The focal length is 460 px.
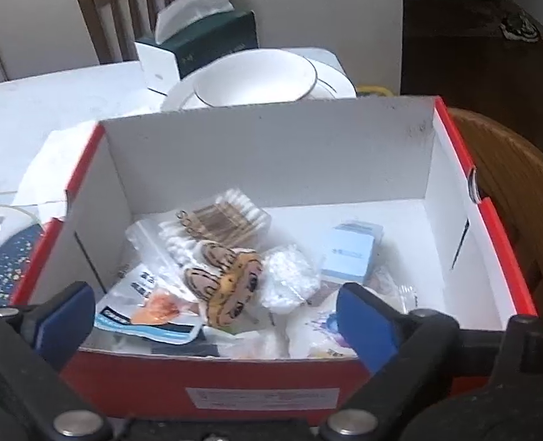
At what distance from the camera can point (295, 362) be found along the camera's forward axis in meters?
0.204

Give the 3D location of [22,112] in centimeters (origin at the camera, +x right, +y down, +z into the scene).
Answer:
(-37.3, -16.0, 61.6)

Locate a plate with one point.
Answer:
(260, 78)

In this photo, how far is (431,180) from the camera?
387 mm

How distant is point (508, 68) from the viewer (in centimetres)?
206.7

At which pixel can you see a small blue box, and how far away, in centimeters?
(350, 252), 29.8 centimeters

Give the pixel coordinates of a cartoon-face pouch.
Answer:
(228, 285)

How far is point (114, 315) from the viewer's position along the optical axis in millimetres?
287

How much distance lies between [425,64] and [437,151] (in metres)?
2.012

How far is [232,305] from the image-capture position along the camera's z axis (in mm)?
274

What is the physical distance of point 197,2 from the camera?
56.0 centimetres

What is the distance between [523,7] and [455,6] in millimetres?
467

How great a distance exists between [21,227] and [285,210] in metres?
0.274

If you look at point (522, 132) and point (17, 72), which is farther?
point (522, 132)

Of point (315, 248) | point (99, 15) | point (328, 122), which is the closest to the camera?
point (328, 122)

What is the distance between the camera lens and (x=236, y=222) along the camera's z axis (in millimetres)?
323

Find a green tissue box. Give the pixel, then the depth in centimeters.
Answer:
[204,42], 55.3 centimeters

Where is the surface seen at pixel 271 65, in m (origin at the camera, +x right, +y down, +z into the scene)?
(0.002, -0.157, 0.457)

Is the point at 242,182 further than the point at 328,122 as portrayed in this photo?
Yes

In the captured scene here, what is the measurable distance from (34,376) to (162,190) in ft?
1.176

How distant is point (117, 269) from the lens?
386mm
